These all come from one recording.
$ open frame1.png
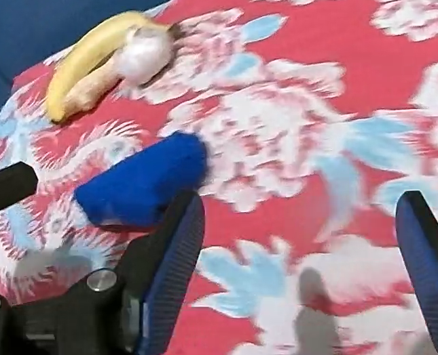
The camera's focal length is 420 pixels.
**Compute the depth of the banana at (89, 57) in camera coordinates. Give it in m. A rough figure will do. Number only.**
0.40

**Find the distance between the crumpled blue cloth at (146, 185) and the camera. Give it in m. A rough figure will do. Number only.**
0.24

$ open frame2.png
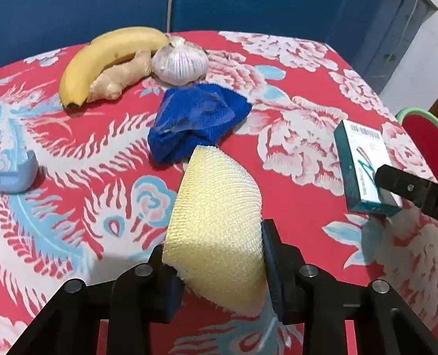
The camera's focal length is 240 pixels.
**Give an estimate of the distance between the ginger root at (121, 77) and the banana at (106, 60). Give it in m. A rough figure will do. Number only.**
0.04

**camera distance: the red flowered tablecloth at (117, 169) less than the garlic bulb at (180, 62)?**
Yes.

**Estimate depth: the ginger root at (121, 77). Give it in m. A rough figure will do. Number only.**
0.19

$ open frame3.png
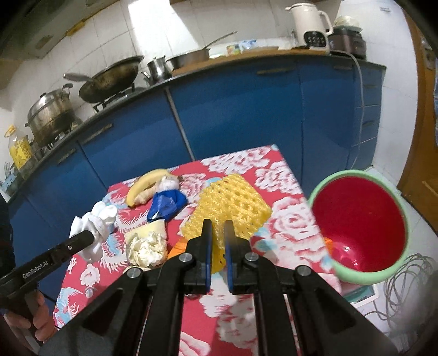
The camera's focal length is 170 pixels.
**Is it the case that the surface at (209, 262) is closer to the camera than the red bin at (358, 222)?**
Yes.

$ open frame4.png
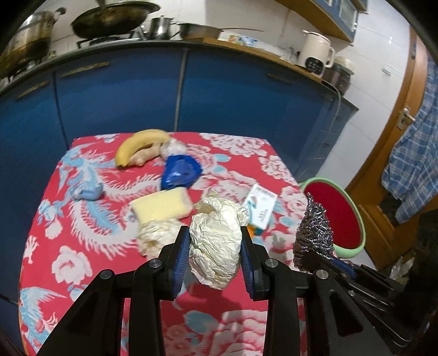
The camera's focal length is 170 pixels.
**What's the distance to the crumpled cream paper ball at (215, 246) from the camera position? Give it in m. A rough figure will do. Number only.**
0.10

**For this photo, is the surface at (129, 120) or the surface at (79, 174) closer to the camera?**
surface at (79, 174)

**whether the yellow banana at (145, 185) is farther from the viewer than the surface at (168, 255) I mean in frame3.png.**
Yes.

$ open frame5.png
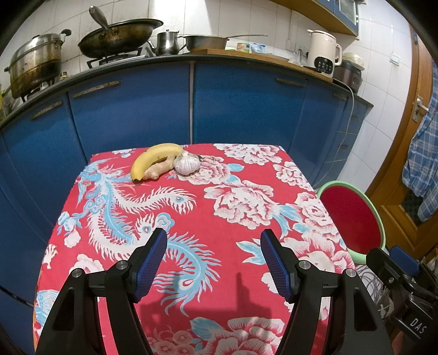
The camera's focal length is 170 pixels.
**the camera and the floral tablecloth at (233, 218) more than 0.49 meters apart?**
No.

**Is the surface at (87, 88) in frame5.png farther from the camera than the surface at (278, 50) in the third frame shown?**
No.

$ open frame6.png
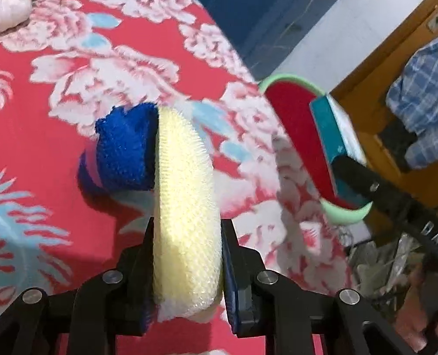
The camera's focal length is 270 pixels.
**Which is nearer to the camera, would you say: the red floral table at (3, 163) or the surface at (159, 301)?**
surface at (159, 301)

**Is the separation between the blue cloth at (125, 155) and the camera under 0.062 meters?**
No.

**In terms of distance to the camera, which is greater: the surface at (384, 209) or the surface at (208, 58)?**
surface at (208, 58)

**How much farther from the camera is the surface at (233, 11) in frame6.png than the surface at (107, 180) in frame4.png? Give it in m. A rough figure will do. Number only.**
0.43

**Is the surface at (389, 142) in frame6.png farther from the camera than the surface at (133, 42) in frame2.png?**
Yes.

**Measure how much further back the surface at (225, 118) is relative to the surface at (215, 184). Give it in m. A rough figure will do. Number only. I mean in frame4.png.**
0.26

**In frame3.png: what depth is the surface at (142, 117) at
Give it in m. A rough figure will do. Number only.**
0.48

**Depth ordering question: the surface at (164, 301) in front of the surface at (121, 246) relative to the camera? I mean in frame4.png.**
Yes.

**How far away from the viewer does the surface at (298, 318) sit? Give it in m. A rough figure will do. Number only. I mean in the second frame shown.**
0.06

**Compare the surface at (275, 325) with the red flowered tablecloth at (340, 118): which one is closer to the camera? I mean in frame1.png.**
surface at (275, 325)

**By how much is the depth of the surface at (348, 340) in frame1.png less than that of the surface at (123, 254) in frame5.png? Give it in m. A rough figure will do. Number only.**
0.04

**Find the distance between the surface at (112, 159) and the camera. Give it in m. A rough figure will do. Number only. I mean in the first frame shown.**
0.33

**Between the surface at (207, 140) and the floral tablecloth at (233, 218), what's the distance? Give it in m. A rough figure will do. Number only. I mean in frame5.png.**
0.38

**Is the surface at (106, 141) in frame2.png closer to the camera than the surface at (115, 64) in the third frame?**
Yes.

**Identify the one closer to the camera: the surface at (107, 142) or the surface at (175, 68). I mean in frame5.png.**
surface at (175, 68)

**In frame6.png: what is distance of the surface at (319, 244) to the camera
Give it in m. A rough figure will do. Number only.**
0.24

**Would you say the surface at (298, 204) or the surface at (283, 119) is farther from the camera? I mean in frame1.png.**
surface at (283, 119)

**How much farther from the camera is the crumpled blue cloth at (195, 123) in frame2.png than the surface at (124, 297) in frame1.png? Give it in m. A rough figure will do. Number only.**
0.07

